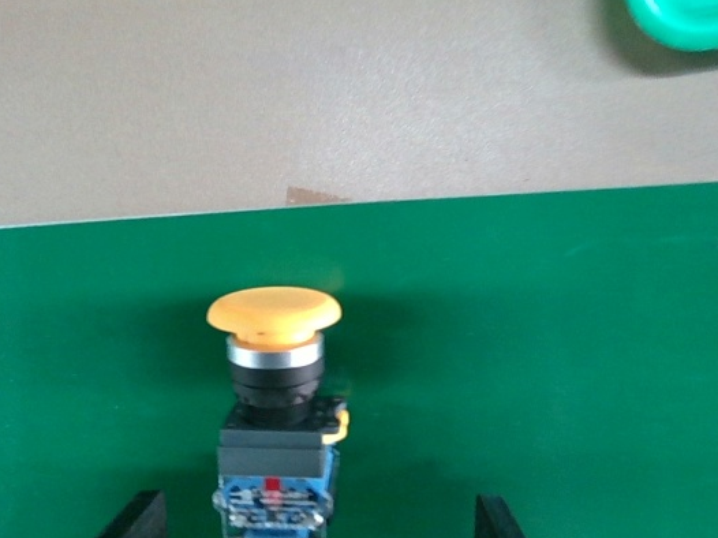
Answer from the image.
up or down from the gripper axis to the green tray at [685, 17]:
Up
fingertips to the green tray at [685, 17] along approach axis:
6 cm
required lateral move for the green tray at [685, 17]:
Right
